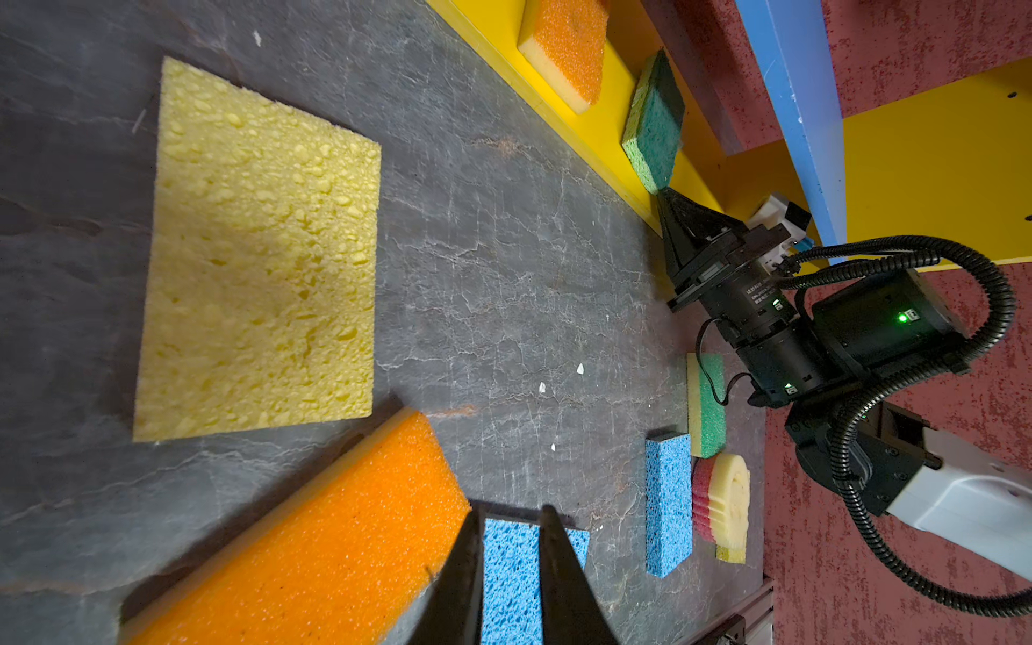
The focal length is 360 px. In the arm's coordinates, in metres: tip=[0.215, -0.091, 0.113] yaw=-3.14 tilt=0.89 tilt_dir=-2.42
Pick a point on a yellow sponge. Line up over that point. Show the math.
Yellow sponge: pixel (256, 251)
Spot straight below the gripper: (366, 456)
Offset right in the picture: about -0.043 m
Offset up in the picture: about 0.079 m
Picture right, in the arm's axes = (cos(yaw), sin(yaw)) = (cos(-3.14), sin(-3.14)) = (-1.000, -0.002)
Picture up, in the arm's axes = (-sin(yaw), cos(yaw)) = (0.002, -1.000)
Move = offset right * picture right + offset up * picture up = -0.043 * (-1.000, -0.002) + 0.079 * (0.002, -1.000) = (0.043, -0.079) m
Goal = tip + move = (0.215, -0.091) + (0.043, -0.079) = (0.258, -0.170) m
Length of the move = sqrt(0.043^2 + (-0.079)^2) = 0.090 m
Lined up to begin with (within 0.02 m)? 0.090 >= 0.02, so no
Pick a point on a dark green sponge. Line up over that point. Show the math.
Dark green sponge: pixel (654, 122)
Spot straight below the gripper: (366, 456)
Offset right in the picture: about 0.260 m
Offset up in the picture: about 0.245 m
Picture right, in the arm's axes = (cos(yaw), sin(yaw)) = (cos(-3.14), sin(-3.14)) = (-1.000, -0.002)
Picture up, in the arm's axes = (-sin(yaw), cos(yaw)) = (0.002, -1.000)
Move = offset right * picture right + offset up * picture up = 0.260 * (-1.000, -0.002) + 0.245 * (0.002, -1.000) = (-0.260, -0.246) m
Goal = tip + move = (0.215, -0.091) + (-0.260, -0.246) = (-0.045, -0.337) m
Length of the move = sqrt((-0.260)^2 + (-0.246)^2) = 0.358 m
Lined up to begin with (within 0.02 m)? 0.358 >= 0.02, so no
